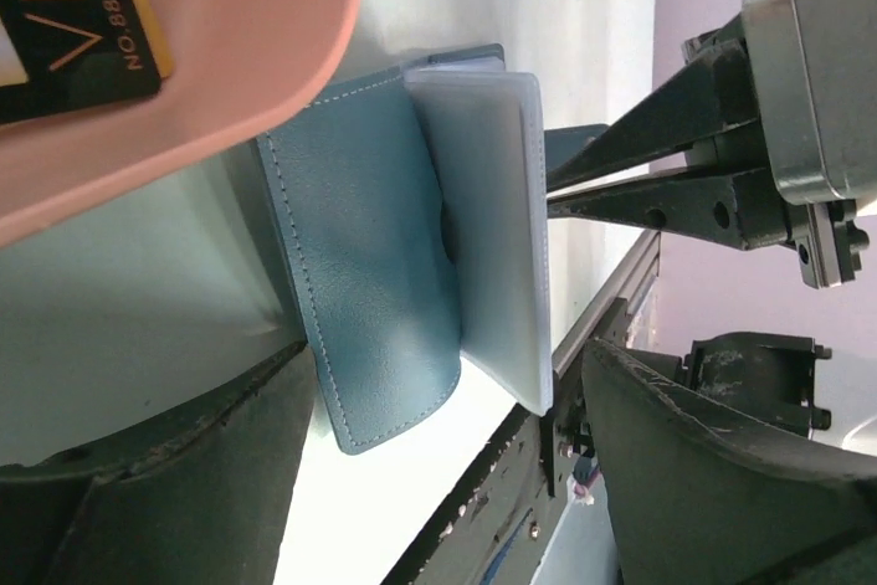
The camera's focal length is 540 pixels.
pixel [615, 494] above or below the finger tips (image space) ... below
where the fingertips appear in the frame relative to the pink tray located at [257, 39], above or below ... below
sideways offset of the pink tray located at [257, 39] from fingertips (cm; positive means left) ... +3
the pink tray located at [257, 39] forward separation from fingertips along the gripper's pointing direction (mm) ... 16
